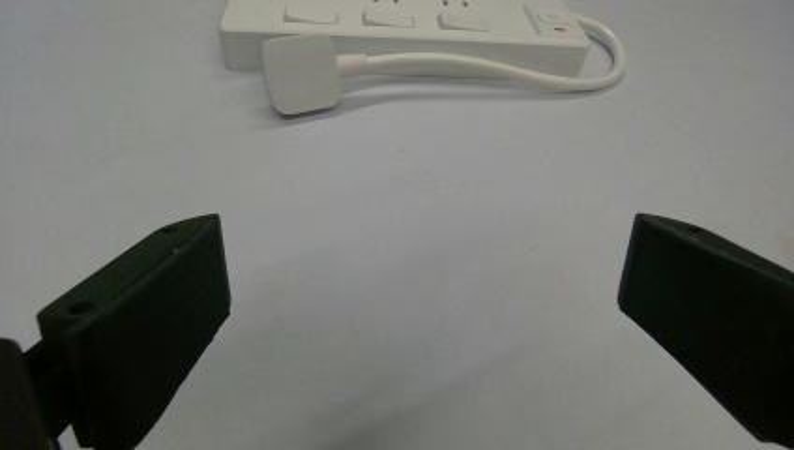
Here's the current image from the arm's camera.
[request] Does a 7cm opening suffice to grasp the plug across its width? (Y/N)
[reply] Y
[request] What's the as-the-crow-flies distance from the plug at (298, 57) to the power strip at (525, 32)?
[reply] About 13.3cm
